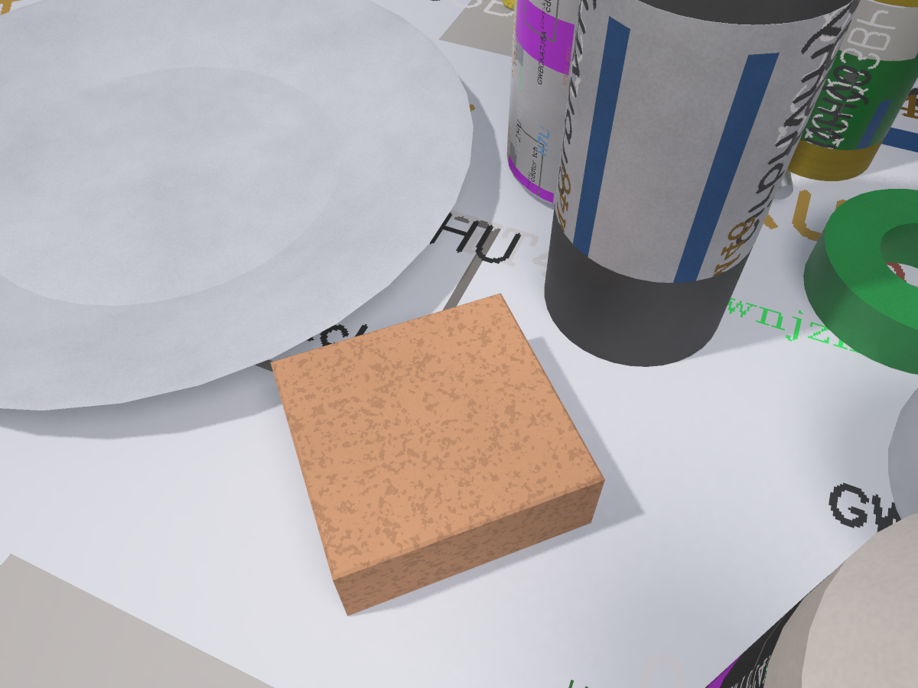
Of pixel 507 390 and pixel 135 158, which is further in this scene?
pixel 135 158

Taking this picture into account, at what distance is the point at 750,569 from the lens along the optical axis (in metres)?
0.196

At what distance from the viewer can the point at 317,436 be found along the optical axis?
190 mm

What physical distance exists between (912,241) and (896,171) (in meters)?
0.053

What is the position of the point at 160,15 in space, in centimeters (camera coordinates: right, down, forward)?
(-13.8, -15.1, 34.1)

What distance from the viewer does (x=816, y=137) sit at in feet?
0.907

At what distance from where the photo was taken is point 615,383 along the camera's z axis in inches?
9.14

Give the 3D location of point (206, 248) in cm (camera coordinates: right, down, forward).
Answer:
(-9.0, -3.4, 26.4)

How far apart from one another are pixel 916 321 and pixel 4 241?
30.5 cm

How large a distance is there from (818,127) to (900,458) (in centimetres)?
14.5

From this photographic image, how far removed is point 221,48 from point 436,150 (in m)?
0.132

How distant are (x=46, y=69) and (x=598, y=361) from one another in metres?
0.271

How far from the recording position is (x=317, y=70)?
32.4 centimetres

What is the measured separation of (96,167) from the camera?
0.956 ft

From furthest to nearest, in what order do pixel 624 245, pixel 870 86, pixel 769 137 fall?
1. pixel 870 86
2. pixel 624 245
3. pixel 769 137

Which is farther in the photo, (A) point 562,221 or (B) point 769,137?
(A) point 562,221

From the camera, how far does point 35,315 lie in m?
0.242

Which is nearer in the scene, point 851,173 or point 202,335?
point 202,335

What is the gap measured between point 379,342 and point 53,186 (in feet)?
0.541

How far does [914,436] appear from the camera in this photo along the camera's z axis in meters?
0.175

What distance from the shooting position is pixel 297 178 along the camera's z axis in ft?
0.940

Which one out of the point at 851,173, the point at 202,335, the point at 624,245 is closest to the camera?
the point at 624,245

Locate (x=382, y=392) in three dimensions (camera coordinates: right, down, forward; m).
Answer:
(-0.021, 0.013, 0.198)
